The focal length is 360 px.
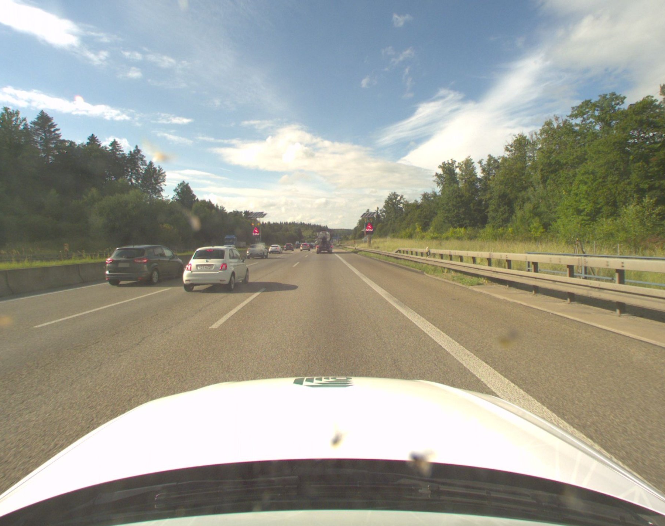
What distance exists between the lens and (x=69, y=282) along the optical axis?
14.2 m

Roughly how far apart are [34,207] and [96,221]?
1265 inches

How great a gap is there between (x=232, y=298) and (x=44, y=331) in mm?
4702

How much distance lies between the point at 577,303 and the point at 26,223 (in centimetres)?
6547

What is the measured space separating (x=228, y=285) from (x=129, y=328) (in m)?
4.43

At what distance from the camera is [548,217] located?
64.4 meters

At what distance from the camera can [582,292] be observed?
7.43 meters

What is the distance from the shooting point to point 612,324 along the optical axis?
21.3ft

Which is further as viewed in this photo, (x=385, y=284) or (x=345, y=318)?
(x=385, y=284)

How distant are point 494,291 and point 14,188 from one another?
297 ft

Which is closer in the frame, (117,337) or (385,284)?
(117,337)

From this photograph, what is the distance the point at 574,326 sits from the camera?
6.60 m

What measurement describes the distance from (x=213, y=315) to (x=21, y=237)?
58541 millimetres

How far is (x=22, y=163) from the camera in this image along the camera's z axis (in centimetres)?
7241

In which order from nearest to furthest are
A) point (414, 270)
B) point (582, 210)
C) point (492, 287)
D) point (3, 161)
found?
point (492, 287) → point (414, 270) → point (582, 210) → point (3, 161)

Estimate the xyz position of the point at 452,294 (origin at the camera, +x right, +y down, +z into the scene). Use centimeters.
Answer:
(353, 89, 1085)

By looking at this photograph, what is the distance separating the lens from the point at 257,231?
61774mm

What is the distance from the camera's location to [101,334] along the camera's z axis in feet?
20.9

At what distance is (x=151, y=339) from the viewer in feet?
20.0

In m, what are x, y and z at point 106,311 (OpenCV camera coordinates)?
(-5.54, 1.16, 8.63)

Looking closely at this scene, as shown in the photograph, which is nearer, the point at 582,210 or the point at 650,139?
the point at 650,139

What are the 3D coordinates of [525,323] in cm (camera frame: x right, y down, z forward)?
(355, 109, 686)

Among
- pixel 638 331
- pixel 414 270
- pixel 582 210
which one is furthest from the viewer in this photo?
pixel 582 210
